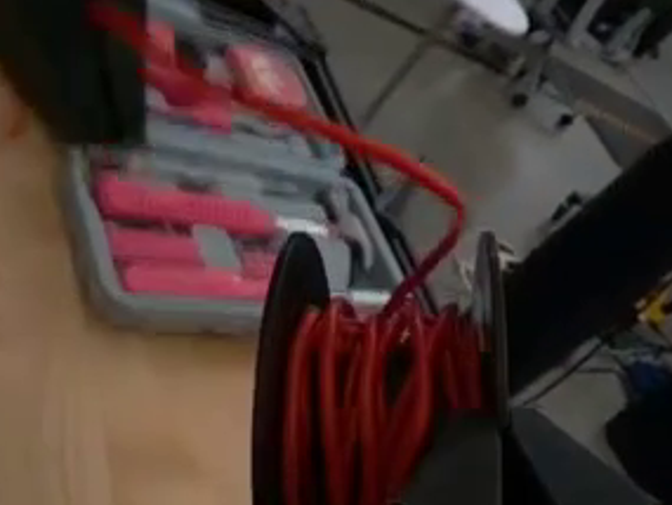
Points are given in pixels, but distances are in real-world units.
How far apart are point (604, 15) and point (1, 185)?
11.391ft

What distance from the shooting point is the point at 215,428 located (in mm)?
365

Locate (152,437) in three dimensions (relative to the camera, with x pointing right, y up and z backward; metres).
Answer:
(-0.080, -0.082, -0.343)

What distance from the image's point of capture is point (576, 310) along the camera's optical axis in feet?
3.15

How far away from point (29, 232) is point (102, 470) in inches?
4.91

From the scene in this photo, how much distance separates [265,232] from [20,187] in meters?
0.13

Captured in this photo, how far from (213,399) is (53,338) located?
3.03 inches

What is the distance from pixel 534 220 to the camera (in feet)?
9.21

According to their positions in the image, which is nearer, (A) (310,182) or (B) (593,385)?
(A) (310,182)

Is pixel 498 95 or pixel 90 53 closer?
pixel 90 53

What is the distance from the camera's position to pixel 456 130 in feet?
9.48

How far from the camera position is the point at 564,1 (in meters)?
3.39

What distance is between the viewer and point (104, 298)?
35.8 cm

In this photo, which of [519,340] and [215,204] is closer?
[215,204]

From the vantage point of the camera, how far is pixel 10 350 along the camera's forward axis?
333mm

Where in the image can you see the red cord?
(361, 411)

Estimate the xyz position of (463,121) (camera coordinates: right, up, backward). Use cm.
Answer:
(50.5, 50.8, -300.3)

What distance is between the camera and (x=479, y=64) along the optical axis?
3539 millimetres
